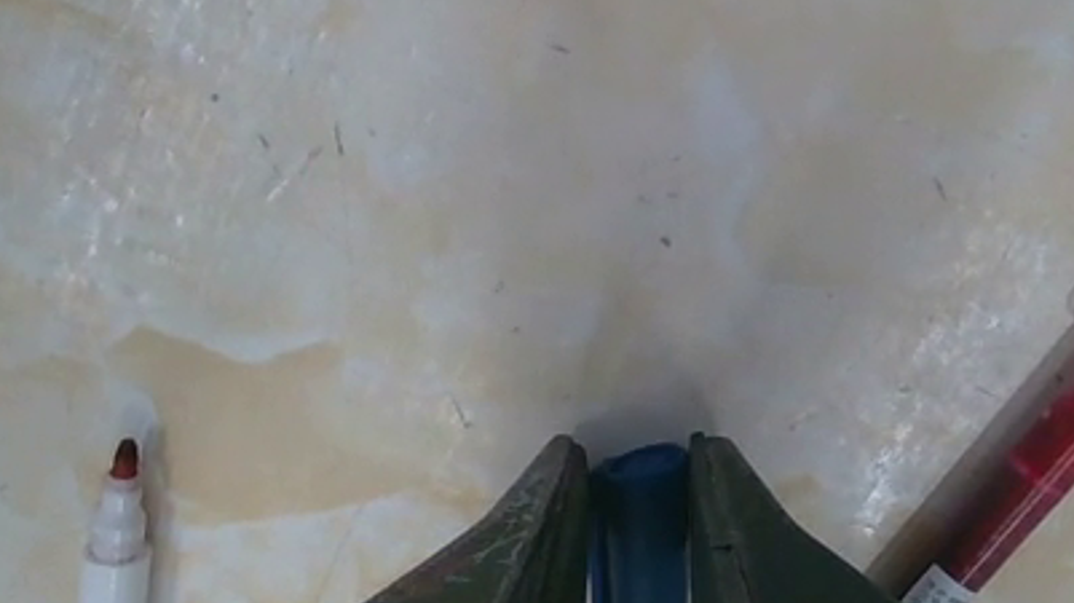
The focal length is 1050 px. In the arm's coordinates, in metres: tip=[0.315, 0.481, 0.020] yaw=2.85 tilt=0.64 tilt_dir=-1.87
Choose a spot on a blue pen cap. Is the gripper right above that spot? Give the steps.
Blue pen cap: at (641, 489)
Going straight down, the gripper lands at: (640, 445)
Offset right in the image: about 0.000 m
Offset up in the image: about -0.004 m
Image right, in the arm's axes = (cos(yaw), sin(yaw)) = (cos(2.85), sin(2.85)) = (-0.958, 0.287)
Image up, in the arm's axes = (-sin(yaw), cos(yaw)) = (-0.287, -0.958)
Move = offset right * image right + offset up * image up = 0.000 * (-0.958, 0.287) + (-0.004) * (-0.287, -0.958) = (0.001, 0.004) m
Goal = tip + move = (0.315, 0.481) + (0.001, 0.004) = (0.316, 0.485) m
Distance to move = sqrt(0.001^2 + 0.004^2) = 0.004 m
Lined up (within 0.02 m)? 0.004 < 0.02, so yes
